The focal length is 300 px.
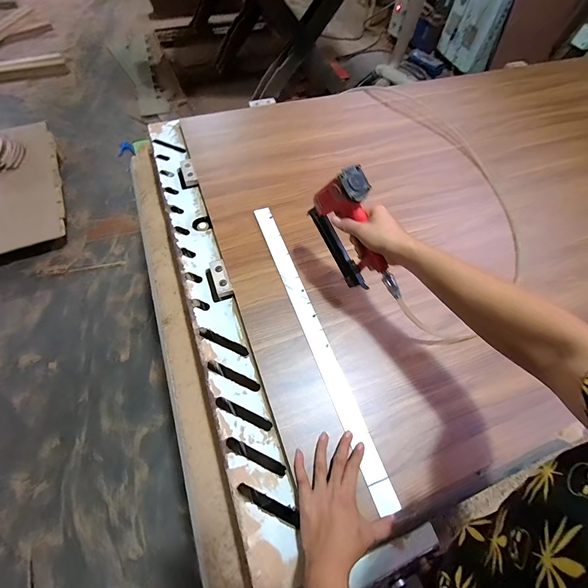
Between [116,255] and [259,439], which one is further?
[116,255]

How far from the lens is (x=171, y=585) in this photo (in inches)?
43.68

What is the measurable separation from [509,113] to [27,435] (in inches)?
100.93

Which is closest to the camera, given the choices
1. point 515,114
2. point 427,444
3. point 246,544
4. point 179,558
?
point 246,544

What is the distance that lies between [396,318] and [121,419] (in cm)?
133.3

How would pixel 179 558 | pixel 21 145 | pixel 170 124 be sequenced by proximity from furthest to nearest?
pixel 21 145 → pixel 179 558 → pixel 170 124

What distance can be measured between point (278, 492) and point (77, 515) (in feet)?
3.878

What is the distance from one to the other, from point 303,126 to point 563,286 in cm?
94.1

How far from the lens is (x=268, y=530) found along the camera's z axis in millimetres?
507

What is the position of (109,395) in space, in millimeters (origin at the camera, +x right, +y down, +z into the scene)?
(-877, 485, 1418)

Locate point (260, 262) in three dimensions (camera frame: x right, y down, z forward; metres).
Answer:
(-0.084, -0.078, 0.740)

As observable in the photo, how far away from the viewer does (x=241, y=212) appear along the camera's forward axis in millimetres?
810

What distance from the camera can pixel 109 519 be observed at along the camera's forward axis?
1.187 m

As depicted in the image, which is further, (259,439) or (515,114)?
(515,114)

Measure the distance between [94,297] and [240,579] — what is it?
157.5 cm

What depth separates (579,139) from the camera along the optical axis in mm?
1295

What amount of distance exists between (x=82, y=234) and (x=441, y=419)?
214.5 cm

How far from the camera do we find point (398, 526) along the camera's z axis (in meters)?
0.510

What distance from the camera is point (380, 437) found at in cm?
56.1

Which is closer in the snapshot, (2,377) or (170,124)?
(170,124)

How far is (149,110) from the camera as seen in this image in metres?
2.295

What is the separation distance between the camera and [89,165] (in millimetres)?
2095

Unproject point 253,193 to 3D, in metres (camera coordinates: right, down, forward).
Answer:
(-0.119, -0.294, 0.868)
